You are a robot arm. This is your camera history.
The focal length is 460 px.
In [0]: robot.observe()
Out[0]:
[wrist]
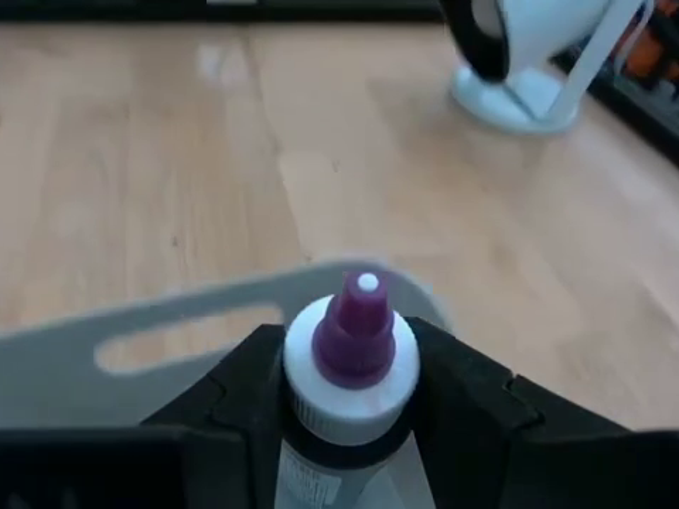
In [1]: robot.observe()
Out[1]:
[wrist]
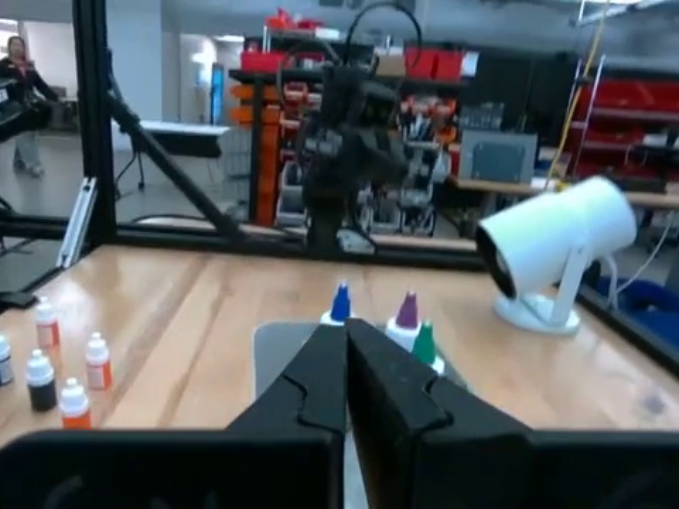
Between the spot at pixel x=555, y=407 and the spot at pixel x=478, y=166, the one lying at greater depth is the spot at pixel x=478, y=166.
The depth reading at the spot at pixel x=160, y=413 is 356 millimetres.
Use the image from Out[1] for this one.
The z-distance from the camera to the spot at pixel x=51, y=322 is 419 millimetres.
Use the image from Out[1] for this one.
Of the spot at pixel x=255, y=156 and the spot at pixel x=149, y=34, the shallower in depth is the spot at pixel x=255, y=156.
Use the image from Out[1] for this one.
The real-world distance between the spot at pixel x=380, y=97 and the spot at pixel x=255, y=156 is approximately 2085 millimetres.
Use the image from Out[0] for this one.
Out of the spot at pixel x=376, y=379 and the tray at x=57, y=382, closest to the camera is the spot at pixel x=376, y=379.
